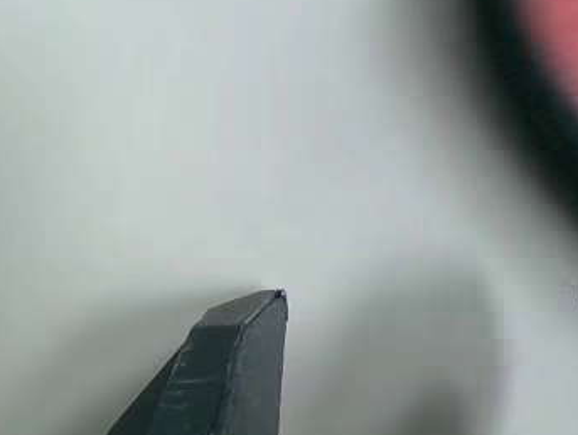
farther from lens, the spot at pixel (521, 44) or the spot at pixel (297, 351): spot at pixel (521, 44)
direct distance the spot at pixel (521, 44)–the spot at pixel (226, 253) (millimeters): 76
farther from viewpoint the spot at pixel (226, 253) vs the spot at pixel (182, 383): spot at pixel (226, 253)
camera proximity the spot at pixel (179, 417) vs the spot at pixel (497, 339): spot at pixel (179, 417)
the spot at pixel (438, 322) z distance from camera (millimeters): 115
